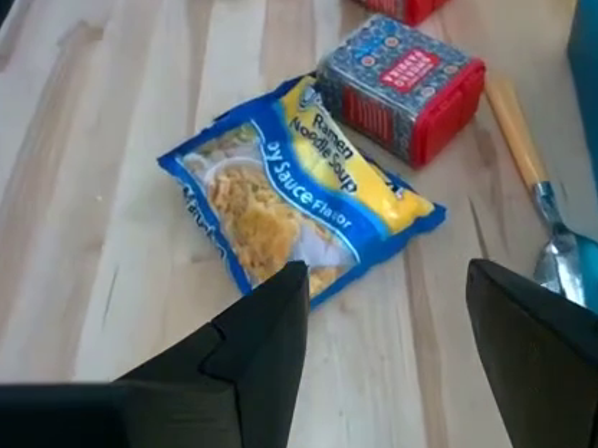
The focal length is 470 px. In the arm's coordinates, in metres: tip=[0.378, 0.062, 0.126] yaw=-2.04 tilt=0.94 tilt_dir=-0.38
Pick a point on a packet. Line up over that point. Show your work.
Packet: at (291, 200)
Spot straight below the gripper: (414, 402)
Error right in the picture ≈ -0.057 m
Error up in the picture ≈ 0.094 m
Picture right, in the arm's axes = (cos(yaw), sin(yaw)) = (cos(-2.04), sin(-2.04)) = (-0.452, -0.892)
Picture up, in the arm's axes = (-sin(yaw), cos(yaw)) = (0.892, -0.452)
Move = error right × picture right + error up × picture up = -0.057 × (-0.452, -0.892) + 0.094 × (0.892, -0.452) = (0.110, 0.008) m
Target = tip + move = (0.378, 0.062) + (0.110, 0.008) = (0.488, 0.070) m
Distance to move = √(0.110² + 0.008²) = 0.110 m
Already lined up (within 0.02 m)? 0.110 ≥ 0.02, so no
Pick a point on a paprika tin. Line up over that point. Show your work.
Paprika tin: at (400, 82)
Spot straight below the gripper: (414, 402)
Error right in the picture ≈ 0.004 m
Error up in the picture ≈ 0.165 m
Picture right, in the arm's axes = (cos(yaw), sin(yaw)) = (cos(-2.04), sin(-2.04)) = (-0.452, -0.892)
Picture up, in the arm's axes = (-sin(yaw), cos(yaw)) = (0.892, -0.452)
Move = error right × picture right + error up × picture up = 0.004 × (-0.452, -0.892) + 0.165 × (0.892, -0.452) = (0.145, -0.078) m
Target = tip + move = (0.378, 0.062) + (0.145, -0.078) = (0.523, -0.016) m
Distance to move = √(0.145² + (-0.078)²) = 0.165 m
Already lined up (within 0.02 m)? 0.165 ≥ 0.02, so no
